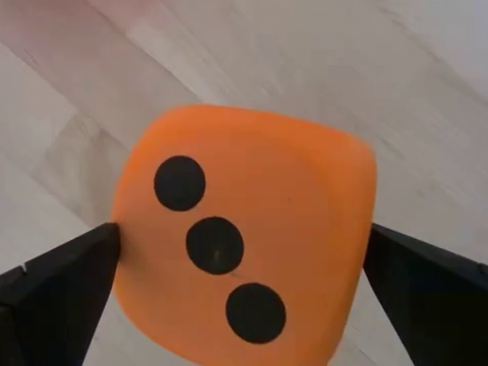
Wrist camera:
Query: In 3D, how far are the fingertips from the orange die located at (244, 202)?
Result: About 1.9 cm.
